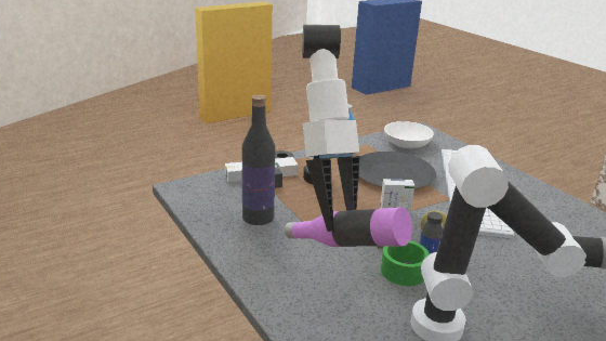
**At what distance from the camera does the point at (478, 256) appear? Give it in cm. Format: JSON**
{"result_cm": 123}

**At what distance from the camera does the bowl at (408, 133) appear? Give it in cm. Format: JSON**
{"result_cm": 177}

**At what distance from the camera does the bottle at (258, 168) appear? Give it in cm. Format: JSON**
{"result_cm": 122}

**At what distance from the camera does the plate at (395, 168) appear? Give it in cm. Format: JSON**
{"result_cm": 157}

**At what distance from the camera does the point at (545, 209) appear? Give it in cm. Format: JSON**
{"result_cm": 142}

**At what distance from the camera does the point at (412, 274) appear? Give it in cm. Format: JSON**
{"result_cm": 111}

